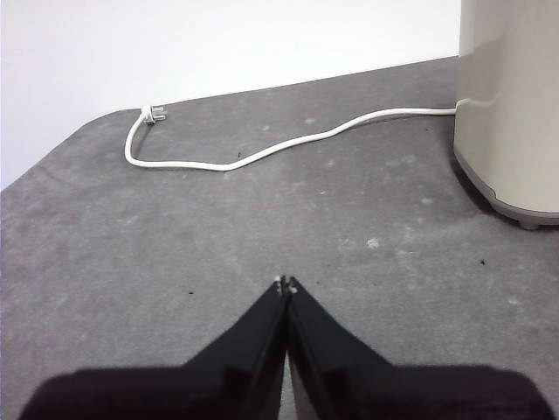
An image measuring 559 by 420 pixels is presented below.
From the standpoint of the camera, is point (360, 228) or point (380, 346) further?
point (360, 228)

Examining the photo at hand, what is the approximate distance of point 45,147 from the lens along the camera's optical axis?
796mm

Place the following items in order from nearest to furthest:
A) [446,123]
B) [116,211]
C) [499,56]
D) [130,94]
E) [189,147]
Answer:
[499,56], [116,211], [446,123], [189,147], [130,94]

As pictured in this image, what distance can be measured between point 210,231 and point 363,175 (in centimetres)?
16.8

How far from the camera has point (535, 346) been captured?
0.22 m

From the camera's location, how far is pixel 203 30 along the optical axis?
69.6cm

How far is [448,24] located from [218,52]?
16.09 inches

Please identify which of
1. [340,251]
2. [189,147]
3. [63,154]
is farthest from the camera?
[63,154]

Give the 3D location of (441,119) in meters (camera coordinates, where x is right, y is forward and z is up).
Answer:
(0.194, 0.498, 0.114)

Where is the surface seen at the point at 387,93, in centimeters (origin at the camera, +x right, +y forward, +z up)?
(15.6, 61.4, 18.1)

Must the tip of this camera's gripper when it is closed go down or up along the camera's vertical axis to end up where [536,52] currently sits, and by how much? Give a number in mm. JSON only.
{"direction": "up", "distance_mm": 119}

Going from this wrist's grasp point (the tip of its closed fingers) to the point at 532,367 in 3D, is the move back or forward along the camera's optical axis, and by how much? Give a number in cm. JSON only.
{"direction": "forward", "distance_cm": 8.1}

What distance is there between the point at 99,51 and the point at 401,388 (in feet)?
2.63

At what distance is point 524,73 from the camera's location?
0.24m

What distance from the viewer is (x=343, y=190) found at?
398mm

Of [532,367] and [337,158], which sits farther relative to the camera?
[337,158]

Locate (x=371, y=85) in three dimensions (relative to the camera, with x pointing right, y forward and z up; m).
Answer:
(0.141, 0.656, 0.206)

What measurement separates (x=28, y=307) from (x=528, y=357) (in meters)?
0.37

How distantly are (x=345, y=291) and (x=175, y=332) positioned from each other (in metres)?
0.12

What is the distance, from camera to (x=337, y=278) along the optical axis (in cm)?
29.5

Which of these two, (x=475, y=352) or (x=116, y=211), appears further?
(x=116, y=211)

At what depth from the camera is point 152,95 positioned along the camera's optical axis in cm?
75.3

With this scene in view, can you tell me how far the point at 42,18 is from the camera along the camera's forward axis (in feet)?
2.21

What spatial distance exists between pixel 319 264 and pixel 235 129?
1.133 ft

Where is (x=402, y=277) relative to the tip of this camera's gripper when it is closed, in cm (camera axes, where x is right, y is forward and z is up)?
(8.3, 15.1, -2.1)

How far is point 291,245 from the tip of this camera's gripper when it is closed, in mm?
207

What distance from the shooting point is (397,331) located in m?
0.25
